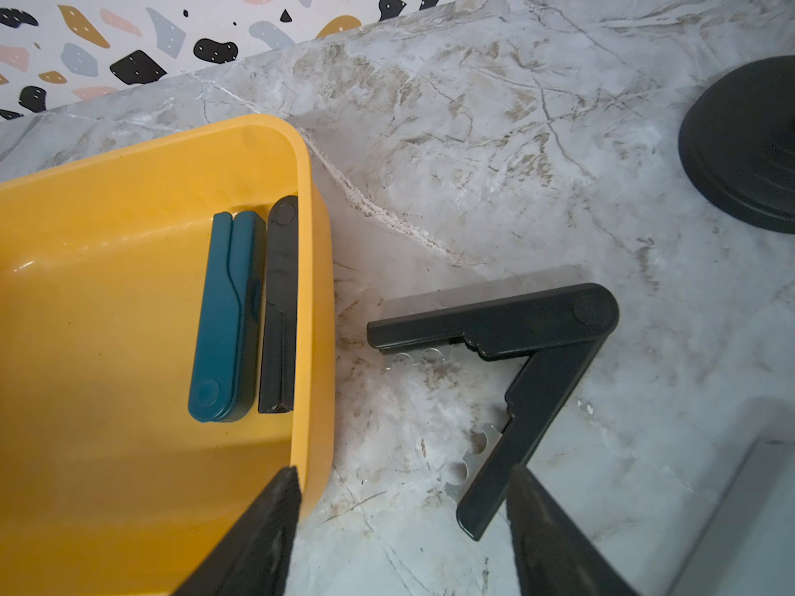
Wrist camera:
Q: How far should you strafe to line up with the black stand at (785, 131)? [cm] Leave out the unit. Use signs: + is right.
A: 22.4
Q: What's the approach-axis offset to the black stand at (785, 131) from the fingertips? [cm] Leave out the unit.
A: 15.6
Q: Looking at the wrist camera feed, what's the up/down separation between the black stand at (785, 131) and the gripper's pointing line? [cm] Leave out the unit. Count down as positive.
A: -8.0
